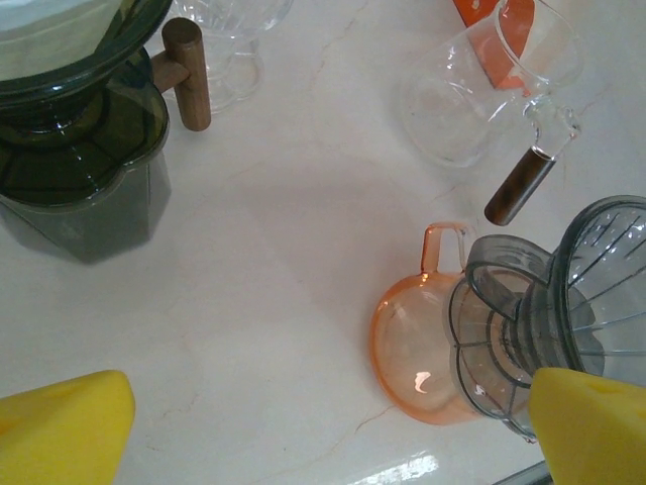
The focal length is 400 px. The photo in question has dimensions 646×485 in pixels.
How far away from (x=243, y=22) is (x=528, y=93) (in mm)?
227

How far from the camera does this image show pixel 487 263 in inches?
5.99

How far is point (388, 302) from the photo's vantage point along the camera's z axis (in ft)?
0.942

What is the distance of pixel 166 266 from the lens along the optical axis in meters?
0.249

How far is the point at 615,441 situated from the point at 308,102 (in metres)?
0.300

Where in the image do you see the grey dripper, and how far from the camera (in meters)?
(566, 293), 0.136 meters

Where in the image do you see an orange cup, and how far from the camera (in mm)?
(414,354), 286 mm

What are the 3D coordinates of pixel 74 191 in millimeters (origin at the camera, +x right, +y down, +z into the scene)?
(-95, -19, 150)

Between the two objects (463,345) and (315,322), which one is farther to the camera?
(315,322)

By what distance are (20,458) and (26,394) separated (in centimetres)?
2.0

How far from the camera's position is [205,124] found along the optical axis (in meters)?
0.265

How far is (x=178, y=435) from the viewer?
22.4 cm

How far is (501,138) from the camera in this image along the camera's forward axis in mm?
385

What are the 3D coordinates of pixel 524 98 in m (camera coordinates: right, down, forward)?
(0.141, -0.100, 0.276)

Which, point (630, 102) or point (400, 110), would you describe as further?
point (630, 102)

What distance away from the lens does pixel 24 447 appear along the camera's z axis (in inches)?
2.49

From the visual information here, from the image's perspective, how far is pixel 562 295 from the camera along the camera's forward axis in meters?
0.136

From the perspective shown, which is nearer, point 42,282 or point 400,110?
point 42,282

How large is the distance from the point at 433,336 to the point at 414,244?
0.238 ft
